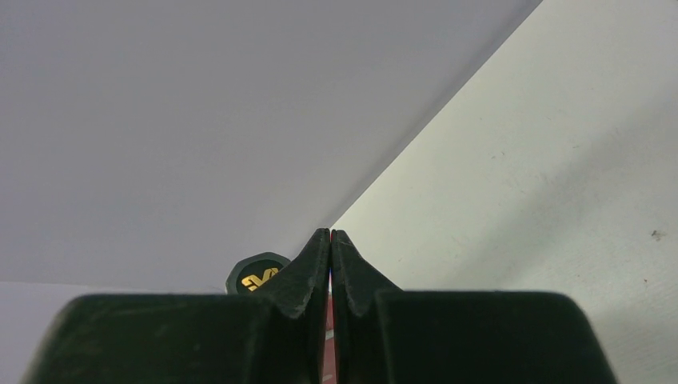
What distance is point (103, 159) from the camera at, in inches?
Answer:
24.1
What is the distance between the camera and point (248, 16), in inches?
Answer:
19.1
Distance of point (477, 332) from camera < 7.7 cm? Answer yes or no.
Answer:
yes
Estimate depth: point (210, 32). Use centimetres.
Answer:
48.9
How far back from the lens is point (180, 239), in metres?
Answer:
0.828
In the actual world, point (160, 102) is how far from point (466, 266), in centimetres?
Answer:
55.5
